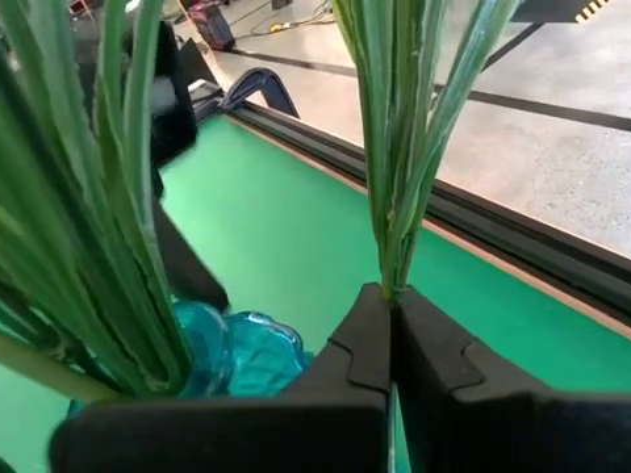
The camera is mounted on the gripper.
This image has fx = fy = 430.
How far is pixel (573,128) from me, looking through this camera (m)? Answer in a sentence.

Pixel (573,128) has a depth from the camera of 1.544 m.

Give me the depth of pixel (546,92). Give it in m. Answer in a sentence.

The camera's distance to pixel (546,92) comes out to 1.759 m.

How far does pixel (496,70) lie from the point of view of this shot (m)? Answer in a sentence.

Along the camera's viewing axis, pixel (496,70) is 2.030 m out.

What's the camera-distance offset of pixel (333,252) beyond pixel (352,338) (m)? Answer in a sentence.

Seen from the camera, pixel (333,252) lies further off than pixel (352,338) by about 0.213 m.

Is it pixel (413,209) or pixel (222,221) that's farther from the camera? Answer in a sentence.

Measured from the camera, the farther of pixel (413,209) and pixel (222,221) is pixel (222,221).

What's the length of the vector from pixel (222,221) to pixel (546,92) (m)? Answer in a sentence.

The distance separating pixel (222,221) and pixel (546,92) is roughly 1.854 m.

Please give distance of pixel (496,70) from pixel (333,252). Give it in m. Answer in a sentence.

In the real scene, pixel (496,70) and pixel (333,252) are separated by 2.118 m, point to point.

